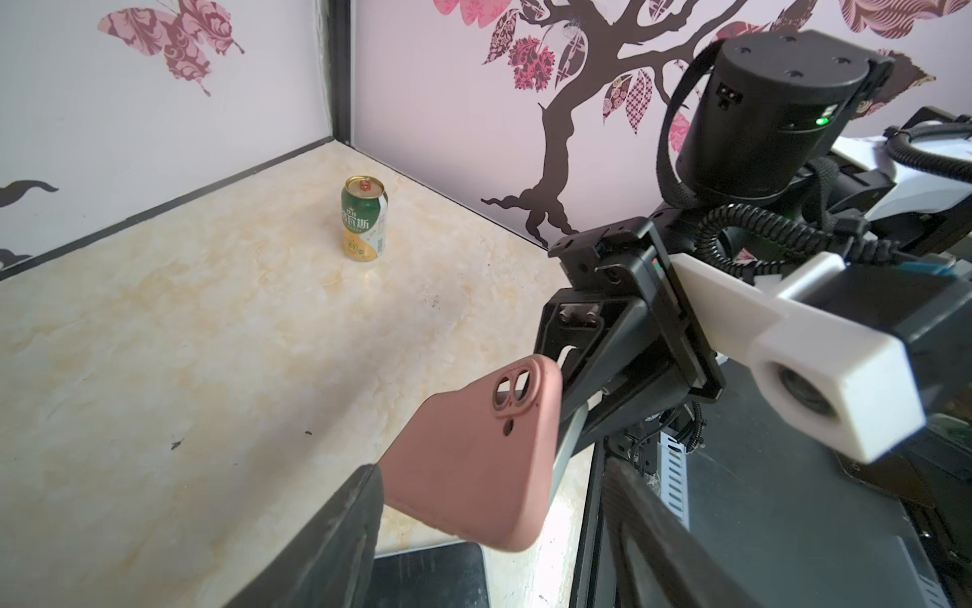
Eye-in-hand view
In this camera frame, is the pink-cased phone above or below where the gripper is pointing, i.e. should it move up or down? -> down
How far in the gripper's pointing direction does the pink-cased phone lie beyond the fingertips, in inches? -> 1.0
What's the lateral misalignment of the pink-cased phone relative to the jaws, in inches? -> left by 0.2
